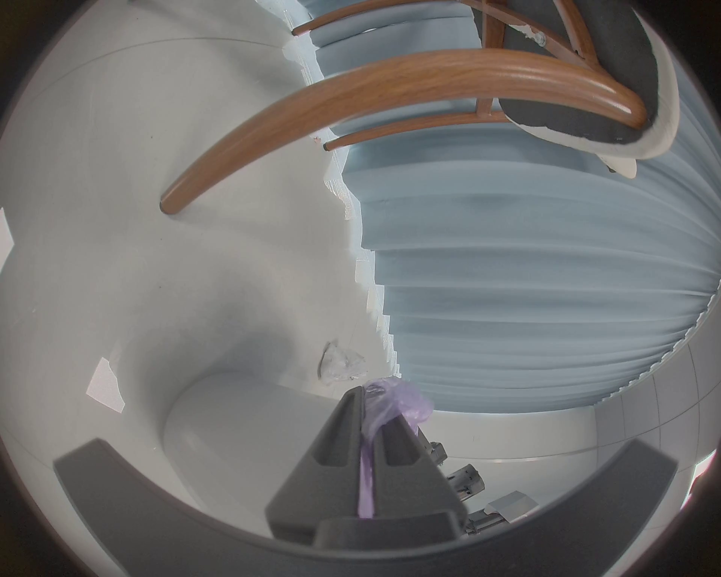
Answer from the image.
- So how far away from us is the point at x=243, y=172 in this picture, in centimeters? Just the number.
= 23.6
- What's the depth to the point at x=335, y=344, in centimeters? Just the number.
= 53.7
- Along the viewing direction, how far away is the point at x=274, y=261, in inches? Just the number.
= 12.4
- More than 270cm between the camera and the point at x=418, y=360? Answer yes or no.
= no
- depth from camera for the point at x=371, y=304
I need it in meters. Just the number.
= 0.824
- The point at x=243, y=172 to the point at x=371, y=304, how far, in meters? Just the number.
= 0.671
